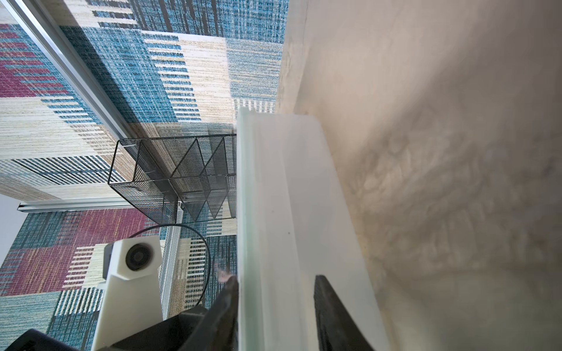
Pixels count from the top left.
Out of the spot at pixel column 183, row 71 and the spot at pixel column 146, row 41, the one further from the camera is the spot at pixel column 183, row 71.
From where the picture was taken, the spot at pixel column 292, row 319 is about 9 centimeters away.
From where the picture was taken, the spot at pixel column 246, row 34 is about 37 centimeters away.
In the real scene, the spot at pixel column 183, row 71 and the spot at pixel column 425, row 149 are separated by 47 centimeters, point to point.
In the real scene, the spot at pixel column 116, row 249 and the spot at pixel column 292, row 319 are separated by 16 centimeters, point to point.
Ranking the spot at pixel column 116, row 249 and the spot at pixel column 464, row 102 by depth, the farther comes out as the spot at pixel column 116, row 249.
